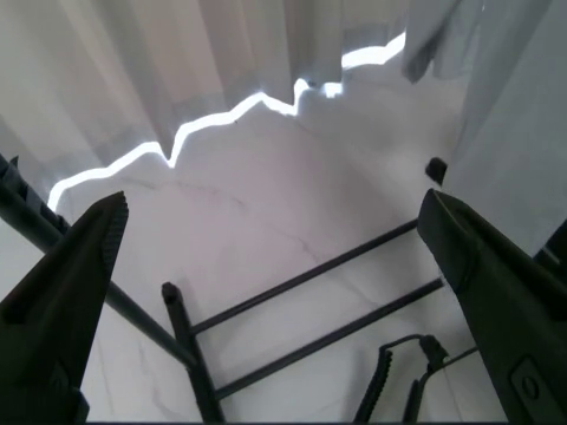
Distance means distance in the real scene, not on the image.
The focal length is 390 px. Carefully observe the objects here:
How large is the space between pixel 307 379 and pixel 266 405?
92 millimetres

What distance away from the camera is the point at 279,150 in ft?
3.58

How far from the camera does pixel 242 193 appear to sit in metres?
1.02

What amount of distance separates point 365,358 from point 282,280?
0.762ft

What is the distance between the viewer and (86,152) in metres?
1.05

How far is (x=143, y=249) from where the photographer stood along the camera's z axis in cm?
94.0

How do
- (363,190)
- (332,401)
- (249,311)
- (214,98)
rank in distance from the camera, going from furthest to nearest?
(214,98) → (363,190) → (249,311) → (332,401)

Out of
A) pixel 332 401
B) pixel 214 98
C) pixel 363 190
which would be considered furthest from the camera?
pixel 214 98

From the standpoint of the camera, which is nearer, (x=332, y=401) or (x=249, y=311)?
(x=332, y=401)

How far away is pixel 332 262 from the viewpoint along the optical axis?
0.87 metres

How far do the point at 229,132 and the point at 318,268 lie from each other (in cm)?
52.0

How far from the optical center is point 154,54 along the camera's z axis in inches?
37.62

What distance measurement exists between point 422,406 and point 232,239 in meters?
0.52

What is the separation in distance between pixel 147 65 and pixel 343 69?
0.62 meters

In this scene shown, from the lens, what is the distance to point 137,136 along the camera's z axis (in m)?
1.08

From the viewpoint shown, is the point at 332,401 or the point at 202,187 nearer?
the point at 332,401

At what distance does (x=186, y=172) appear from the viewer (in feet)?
3.52

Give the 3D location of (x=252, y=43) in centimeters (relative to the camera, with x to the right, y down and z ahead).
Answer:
(-8.9, -47.2, 105.7)

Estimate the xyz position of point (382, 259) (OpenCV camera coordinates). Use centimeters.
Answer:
(21.4, 10.3, 87.2)

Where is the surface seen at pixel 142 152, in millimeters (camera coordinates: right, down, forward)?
(-426, -181, 1116)

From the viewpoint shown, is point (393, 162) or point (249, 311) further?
point (393, 162)

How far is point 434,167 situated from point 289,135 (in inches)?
15.48

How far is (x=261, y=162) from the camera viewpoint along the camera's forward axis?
1070 mm
